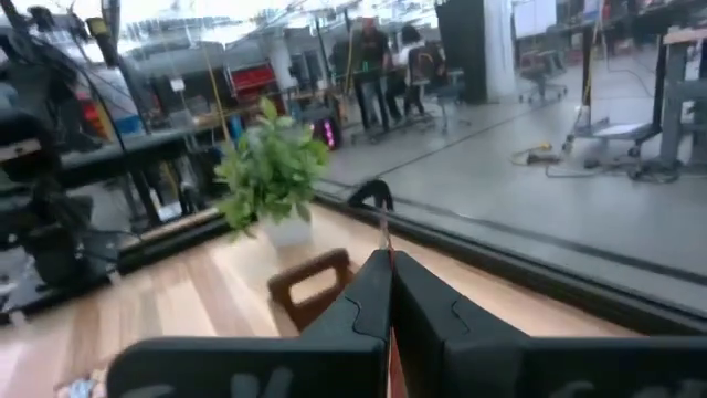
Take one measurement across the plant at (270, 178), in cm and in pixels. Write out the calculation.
True size ~ 16.1 cm
Opposite edges: (234, 230), (307, 129)
Size in pixels = sqrt((307 - 234)**2 + (230 - 129)**2) = 125 px
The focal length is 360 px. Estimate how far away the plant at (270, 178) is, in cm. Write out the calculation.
Depth = focal length * true size / size in pixels = 360 * 16.1 / 125 = 46.4 cm
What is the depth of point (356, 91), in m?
4.679
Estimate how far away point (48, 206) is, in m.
0.450
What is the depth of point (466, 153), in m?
3.615
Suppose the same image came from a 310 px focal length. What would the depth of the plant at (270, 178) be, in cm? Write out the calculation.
Depth = focal length * true size / size in pixels = 310 * 16.1 / 125 = 39.9 cm
